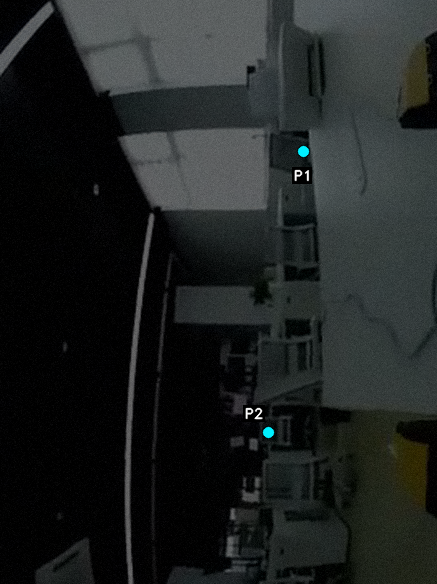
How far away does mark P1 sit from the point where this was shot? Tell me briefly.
From the lens, mark P1 is about 2.76 m away.
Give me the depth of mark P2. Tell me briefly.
Measured from the camera, mark P2 is 5.12 m away.
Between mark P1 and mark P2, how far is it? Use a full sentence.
In the real scene, mark P2 and mark P1 are separated by 4.22 m, point to point.
